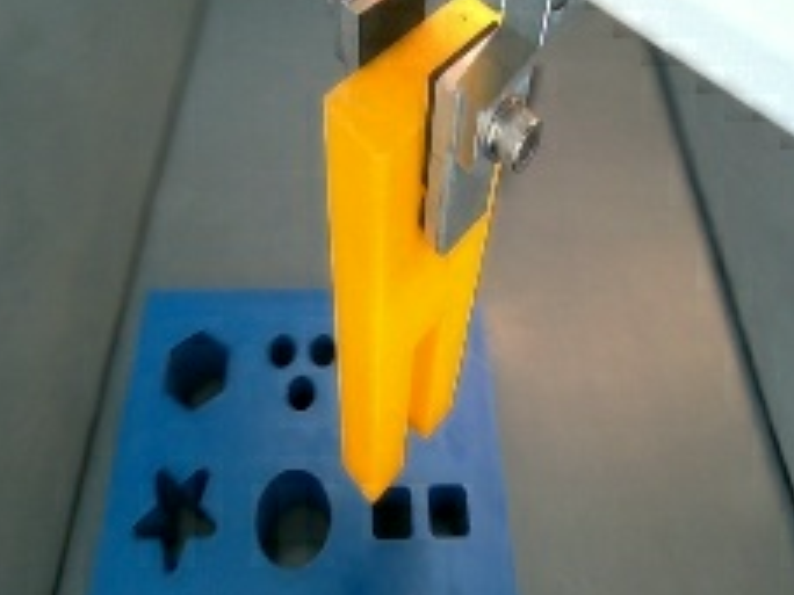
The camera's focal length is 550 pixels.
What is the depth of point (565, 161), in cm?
50.9
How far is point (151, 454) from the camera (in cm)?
32.1
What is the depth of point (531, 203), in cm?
48.5
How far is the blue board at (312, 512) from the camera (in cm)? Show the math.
Actual size ≈ 22.6 cm
Endpoints: (108, 510), (505, 515)
Apparent size = √((505 − 108)² + (515 − 510)²) = 397 px
Distance = focal length × actual size ÷ apparent size = 550 × 22.6 ÷ 397 = 31.3 cm
